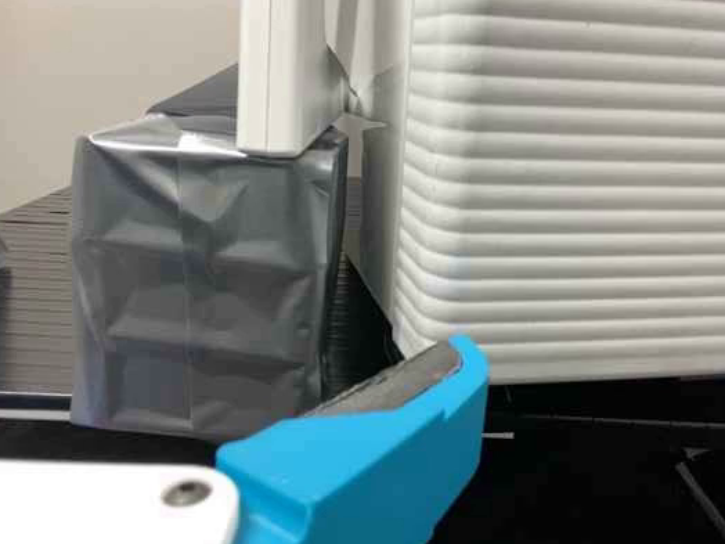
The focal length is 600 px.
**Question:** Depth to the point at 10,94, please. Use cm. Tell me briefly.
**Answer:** Maybe 80.1 cm.

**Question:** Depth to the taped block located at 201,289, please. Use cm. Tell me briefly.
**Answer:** Maybe 21.4 cm.

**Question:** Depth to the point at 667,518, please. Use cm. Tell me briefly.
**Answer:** Maybe 32.4 cm.

